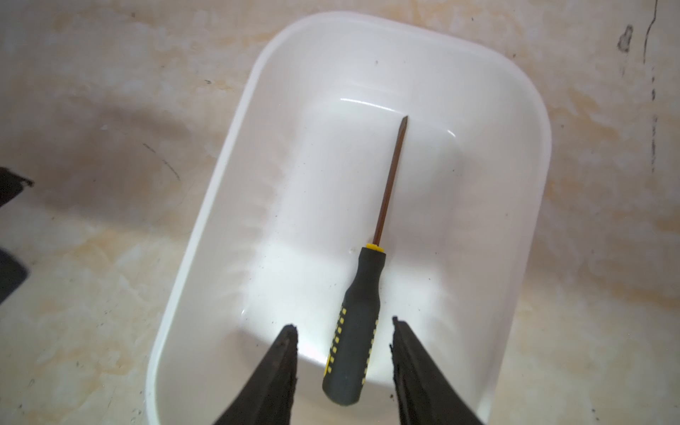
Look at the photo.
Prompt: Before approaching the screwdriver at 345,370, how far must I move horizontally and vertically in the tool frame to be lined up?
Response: right: 0.1 inches, down: 2.6 inches

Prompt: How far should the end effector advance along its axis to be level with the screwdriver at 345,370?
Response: 1.1 inches

